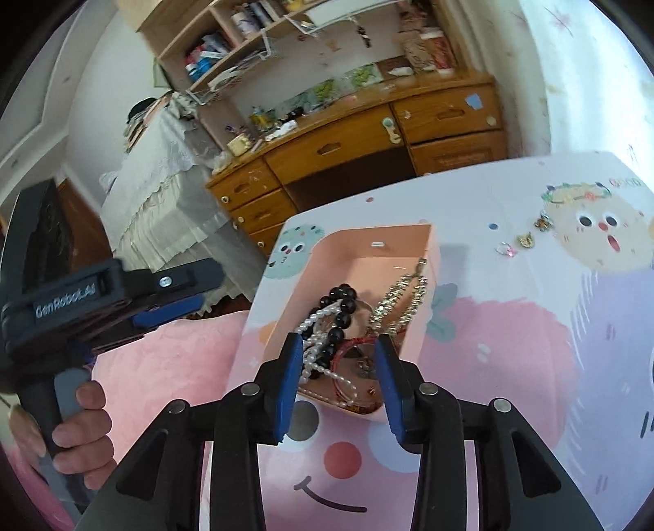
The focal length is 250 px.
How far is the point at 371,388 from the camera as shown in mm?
202

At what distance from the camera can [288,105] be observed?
1.117m

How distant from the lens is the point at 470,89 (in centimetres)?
50.6

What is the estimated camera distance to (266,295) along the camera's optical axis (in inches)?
14.15

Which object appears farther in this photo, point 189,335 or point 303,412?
point 189,335

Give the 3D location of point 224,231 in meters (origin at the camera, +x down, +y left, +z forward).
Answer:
(-0.249, 0.582, 1.189)

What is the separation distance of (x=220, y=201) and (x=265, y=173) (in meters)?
0.301

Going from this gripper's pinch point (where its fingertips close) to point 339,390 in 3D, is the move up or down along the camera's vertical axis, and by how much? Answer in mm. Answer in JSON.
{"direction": "down", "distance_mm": 56}

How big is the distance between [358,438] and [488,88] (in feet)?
2.882

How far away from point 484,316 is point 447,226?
131 millimetres

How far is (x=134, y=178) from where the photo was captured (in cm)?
105.1

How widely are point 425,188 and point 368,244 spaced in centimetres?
15.1

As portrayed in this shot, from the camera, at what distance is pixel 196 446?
0.053m

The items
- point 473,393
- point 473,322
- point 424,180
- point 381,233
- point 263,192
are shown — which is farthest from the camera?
point 263,192

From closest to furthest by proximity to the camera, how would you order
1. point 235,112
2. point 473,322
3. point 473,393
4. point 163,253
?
point 473,393, point 473,322, point 235,112, point 163,253

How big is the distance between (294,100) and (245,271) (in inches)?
38.94

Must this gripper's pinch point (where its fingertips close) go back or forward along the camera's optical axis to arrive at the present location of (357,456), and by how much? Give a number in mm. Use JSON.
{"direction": "forward", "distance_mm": 42}

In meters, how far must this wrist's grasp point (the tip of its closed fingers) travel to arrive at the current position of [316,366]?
0.088

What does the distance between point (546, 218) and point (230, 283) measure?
1481mm

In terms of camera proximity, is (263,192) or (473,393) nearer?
(473,393)

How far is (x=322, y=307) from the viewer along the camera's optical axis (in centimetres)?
27.5

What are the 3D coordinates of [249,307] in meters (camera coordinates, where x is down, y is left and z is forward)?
(0.161, 0.524, 1.428)

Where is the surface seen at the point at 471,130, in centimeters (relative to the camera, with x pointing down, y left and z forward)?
(-47.4, -42.5, 61.2)

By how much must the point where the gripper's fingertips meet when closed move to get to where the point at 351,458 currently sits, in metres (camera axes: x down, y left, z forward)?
(0.112, -0.011, 0.043)

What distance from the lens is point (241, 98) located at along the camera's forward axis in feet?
3.555

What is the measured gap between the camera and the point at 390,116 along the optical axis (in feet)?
2.127
